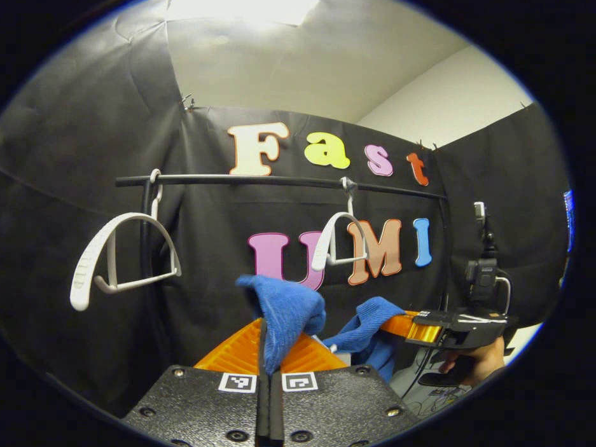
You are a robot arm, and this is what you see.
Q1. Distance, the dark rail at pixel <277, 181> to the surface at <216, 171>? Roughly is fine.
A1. 51cm

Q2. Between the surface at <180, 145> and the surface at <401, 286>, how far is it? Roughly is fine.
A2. 127cm

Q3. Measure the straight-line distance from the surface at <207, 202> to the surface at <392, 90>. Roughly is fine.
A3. 232cm

